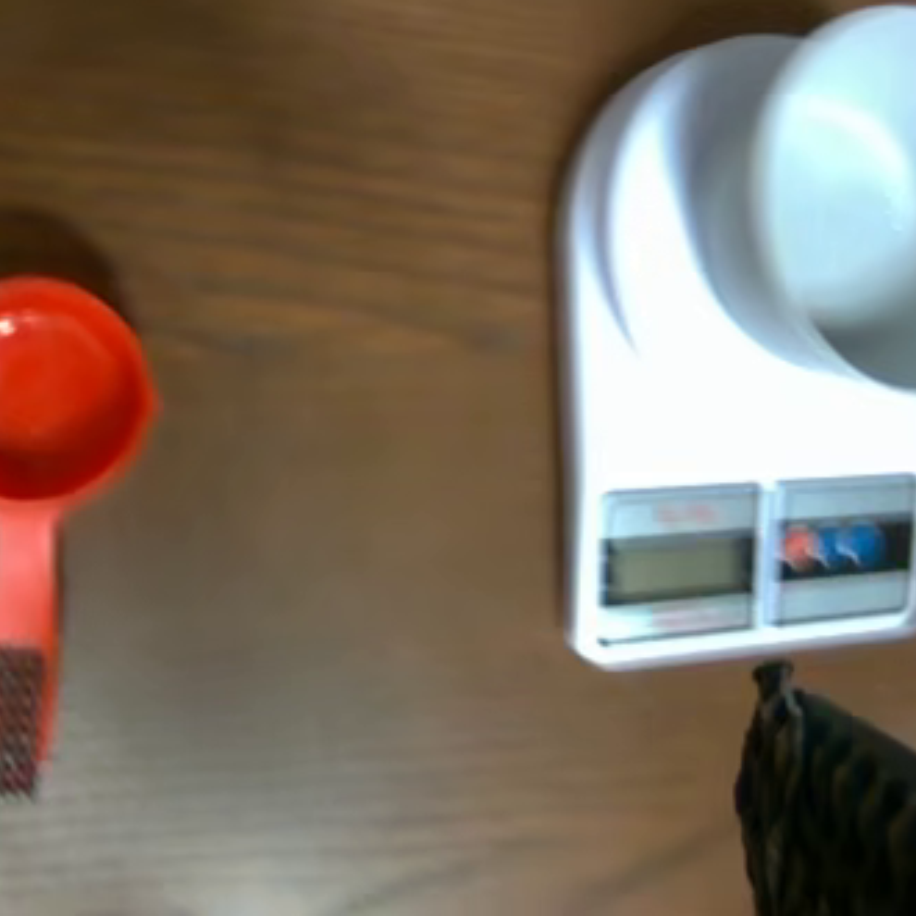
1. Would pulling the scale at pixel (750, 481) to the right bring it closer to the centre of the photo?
No.
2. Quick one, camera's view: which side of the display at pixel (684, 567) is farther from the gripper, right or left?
Right.
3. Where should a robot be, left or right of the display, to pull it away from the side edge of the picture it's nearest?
Left.
